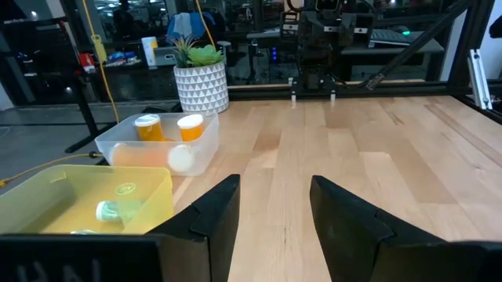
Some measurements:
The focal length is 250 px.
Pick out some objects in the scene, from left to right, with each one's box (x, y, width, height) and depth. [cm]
1. clear plastic bin: [0, 165, 173, 69]; 34.9 cm
2. clear plastic bin: [95, 112, 124, 64]; 40.5 cm
3. orange pill bottle: [134, 114, 32, 27]; 46.9 cm
4. white cylindrical container: [141, 37, 17, 30]; 199.3 cm
5. green succulent plant: [171, 37, 25, 31]; 63.8 cm
6. white patterned plant pot: [174, 62, 55, 51]; 63.6 cm
7. orange pill bottle: [177, 114, 27, 28]; 43.8 cm
8. green succulent plant: [187, 45, 37, 22]; 62.5 cm

